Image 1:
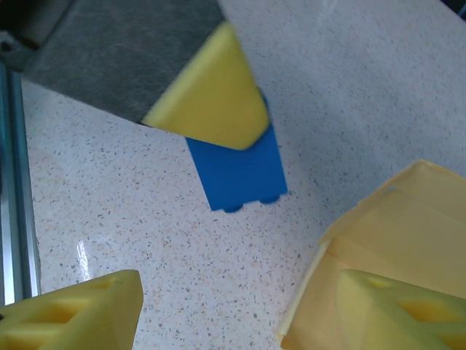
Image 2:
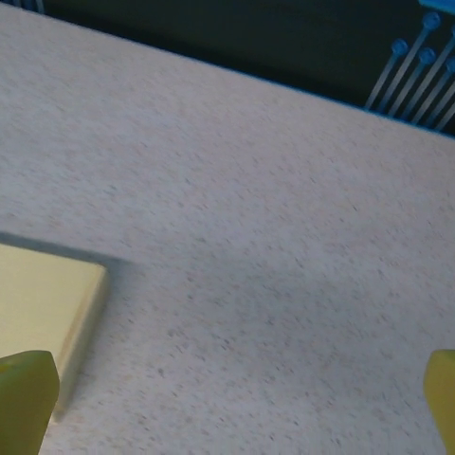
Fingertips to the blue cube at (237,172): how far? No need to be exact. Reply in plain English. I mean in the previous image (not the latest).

The distance from the fingertips to the blue cube at (237,172) is 4 cm.

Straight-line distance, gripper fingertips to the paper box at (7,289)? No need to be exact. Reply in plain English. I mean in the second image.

The paper box at (7,289) is located 24 cm from the end effector's fingertips.

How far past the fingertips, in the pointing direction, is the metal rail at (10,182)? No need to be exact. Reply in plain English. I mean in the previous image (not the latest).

The axial distance from the jaws to the metal rail at (10,182) is 23 cm.

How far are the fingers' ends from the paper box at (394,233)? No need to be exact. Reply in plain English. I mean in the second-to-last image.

The separation between the fingertips and the paper box at (394,233) measures 17 cm.

